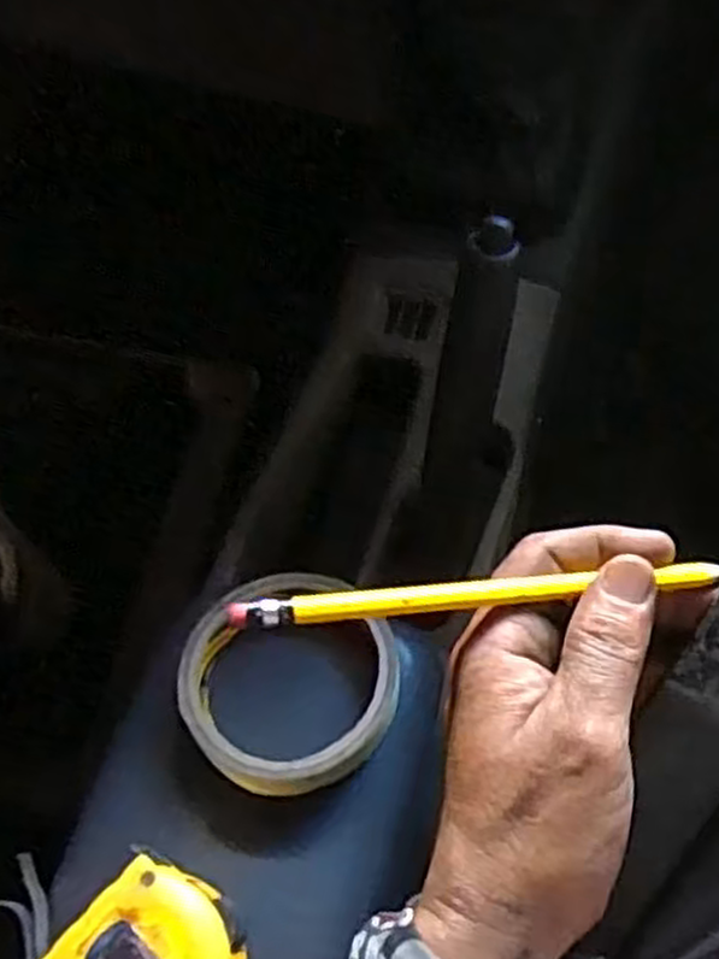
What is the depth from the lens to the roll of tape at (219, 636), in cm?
38.3
